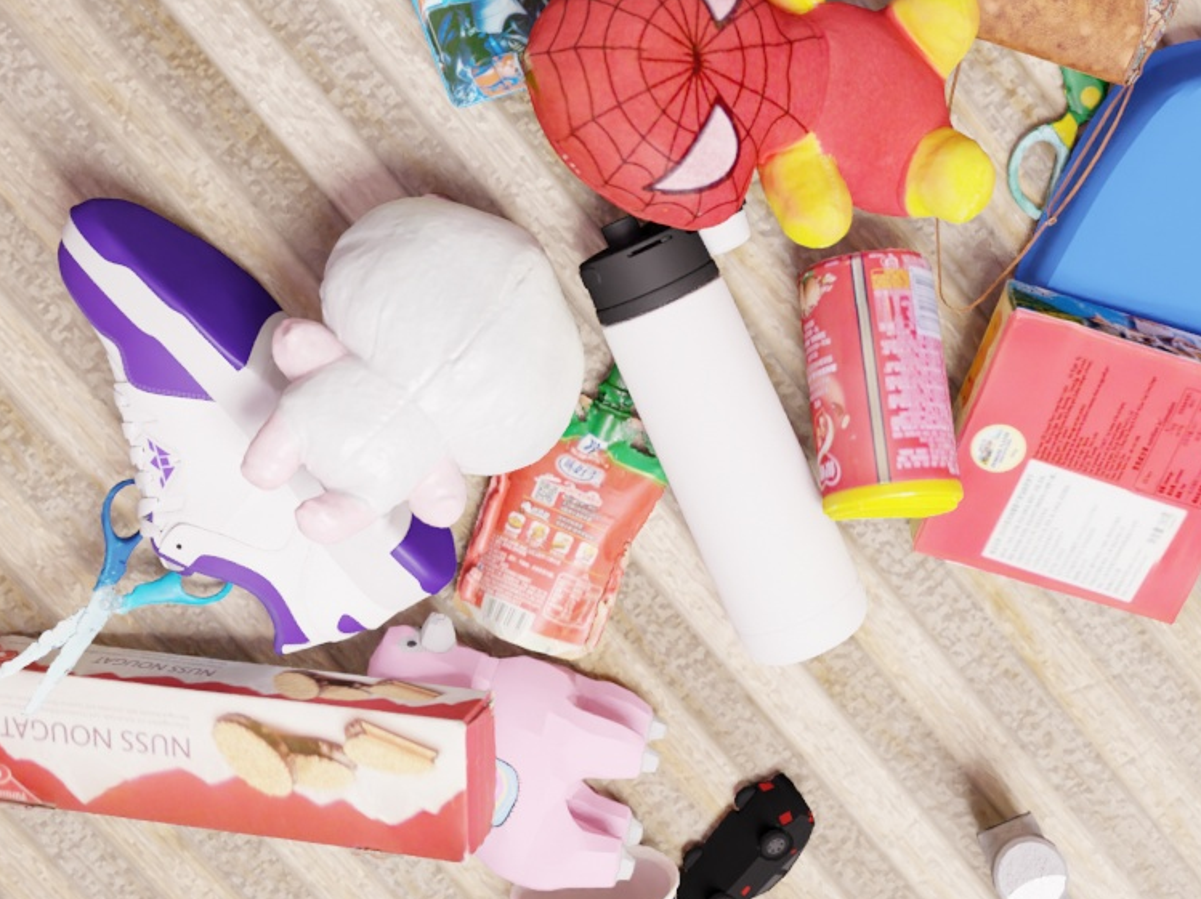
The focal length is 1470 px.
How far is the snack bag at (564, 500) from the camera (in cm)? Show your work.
Opposite edges: (615, 365), (497, 637)
True size across the line of sight ≈ 15.0 cm
Size in the image = sqrt((615 - 497)^2 + (637 - 365)^2) = 296 px
Distance from the camera = focal length * true size / size in the image = 1470 * 15.0 / 296 = 74.5 cm
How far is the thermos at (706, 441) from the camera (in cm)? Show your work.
Opposite edges: (621, 218), (820, 655)
True size across the line of sight ≈ 23.8 cm
Size in the image = sqrt((820 - 621)^2 + (655 - 218)^2) = 480 px
Distance from the camera = focal length * true size / size in the image = 1470 * 23.8 / 480 = 72.9 cm
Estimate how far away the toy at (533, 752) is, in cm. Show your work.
Opposite edges: (370, 658), (655, 771)
True size across the line of sight ≈ 15.6 cm
Size in the image = sqrt((655 - 370)^2 + (771 - 658)^2) = 307 px
Distance from the camera = focal length * true size / size in the image = 1470 * 15.6 / 307 = 74.7 cm
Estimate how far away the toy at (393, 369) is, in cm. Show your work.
Opposite edges: (431, 196), (431, 525)
True size across the line of sight ≈ 15.1 cm
Size in the image = 525 - 196 = 329 px
Distance from the camera = focal length * true size / size in the image = 1470 * 15.1 / 329 = 67.5 cm
